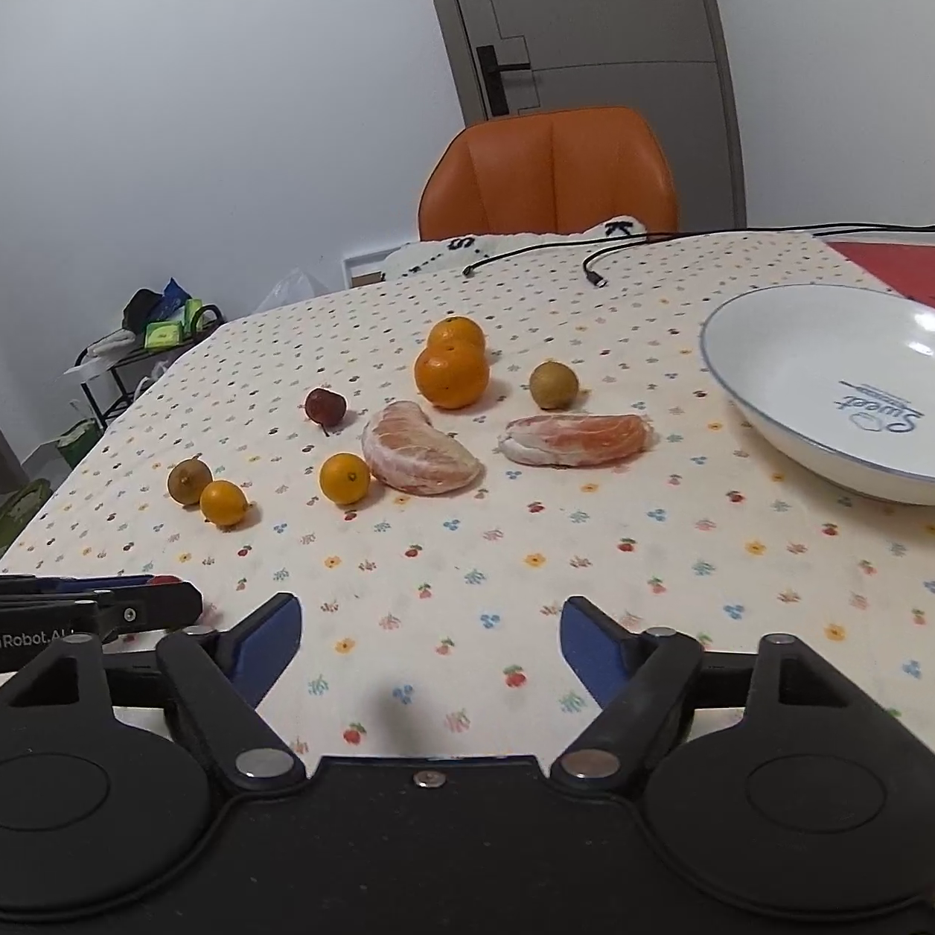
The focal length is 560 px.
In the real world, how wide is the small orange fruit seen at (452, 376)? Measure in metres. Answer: 0.04 metres
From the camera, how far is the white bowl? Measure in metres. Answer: That's 0.24 metres.
